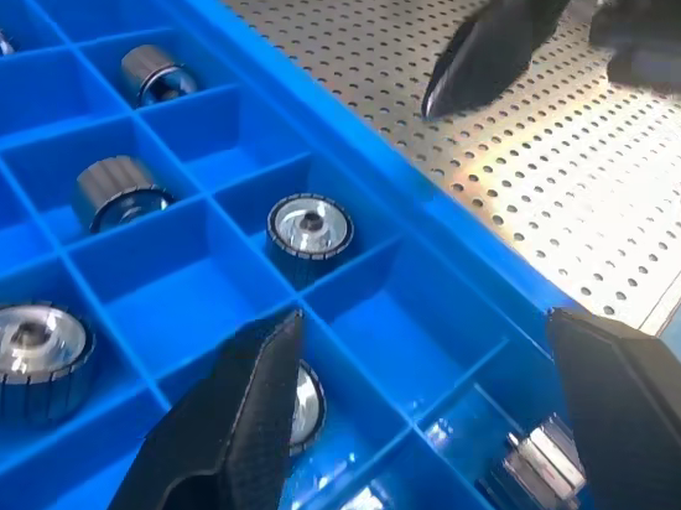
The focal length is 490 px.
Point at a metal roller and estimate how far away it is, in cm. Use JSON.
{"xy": [117, 192], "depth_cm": 18.0}
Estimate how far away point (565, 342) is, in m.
0.10
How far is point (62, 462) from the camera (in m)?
0.13
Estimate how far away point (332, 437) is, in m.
0.17
